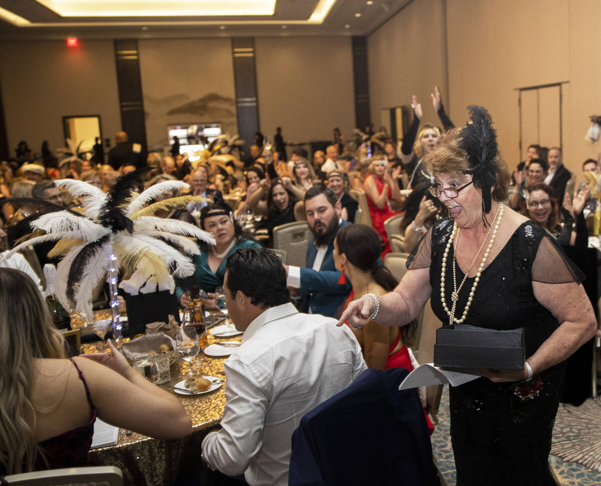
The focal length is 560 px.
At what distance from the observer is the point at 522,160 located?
9.67m

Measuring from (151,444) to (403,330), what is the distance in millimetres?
1365

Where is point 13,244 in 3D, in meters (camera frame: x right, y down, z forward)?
(-1.20, 0.01, 2.33)

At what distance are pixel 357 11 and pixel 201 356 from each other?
13961 millimetres

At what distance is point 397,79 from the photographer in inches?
607

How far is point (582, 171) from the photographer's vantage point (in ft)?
26.7

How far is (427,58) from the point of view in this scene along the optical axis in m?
13.0

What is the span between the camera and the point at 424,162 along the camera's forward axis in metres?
1.79

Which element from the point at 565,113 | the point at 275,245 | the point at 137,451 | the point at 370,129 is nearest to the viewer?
the point at 137,451

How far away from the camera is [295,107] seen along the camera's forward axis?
57.8 ft

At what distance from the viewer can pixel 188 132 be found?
16.8 metres

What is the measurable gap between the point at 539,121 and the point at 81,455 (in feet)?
30.2

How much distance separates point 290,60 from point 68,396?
17.0m

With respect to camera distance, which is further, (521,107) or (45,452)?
(521,107)

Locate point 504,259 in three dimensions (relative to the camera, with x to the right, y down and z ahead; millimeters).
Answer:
(606, 48, 1658)

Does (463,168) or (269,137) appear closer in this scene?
(463,168)

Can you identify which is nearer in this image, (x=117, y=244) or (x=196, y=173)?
(x=117, y=244)

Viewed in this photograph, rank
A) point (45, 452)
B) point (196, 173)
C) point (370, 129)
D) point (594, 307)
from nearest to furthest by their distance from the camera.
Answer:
1. point (45, 452)
2. point (594, 307)
3. point (196, 173)
4. point (370, 129)

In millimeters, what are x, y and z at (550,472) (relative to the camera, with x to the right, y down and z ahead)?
(810, 746, 1812)

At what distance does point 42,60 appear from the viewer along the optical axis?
52.5ft

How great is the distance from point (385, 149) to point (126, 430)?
1082 centimetres

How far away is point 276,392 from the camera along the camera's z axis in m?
1.68

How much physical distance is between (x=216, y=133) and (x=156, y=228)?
49.2ft
